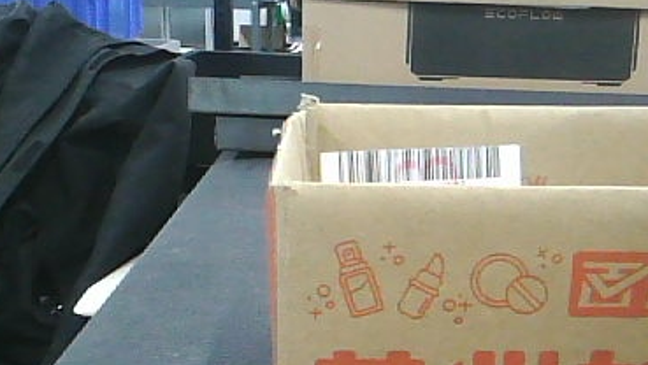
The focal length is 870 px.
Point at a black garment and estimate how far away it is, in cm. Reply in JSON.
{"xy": [13, 141], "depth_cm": 105.4}
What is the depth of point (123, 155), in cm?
109.1
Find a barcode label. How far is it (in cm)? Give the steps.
Location: (445, 164)
Opposite edges: (320, 164), (520, 164)
Apparent size = 520 − 320 = 200 px
Actual size ≈ 9.9 cm
Depth = focal length × actual size ÷ apparent size = 870 × 9.9 ÷ 200 = 43.1 cm
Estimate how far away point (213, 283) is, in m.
0.611
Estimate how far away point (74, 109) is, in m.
1.056
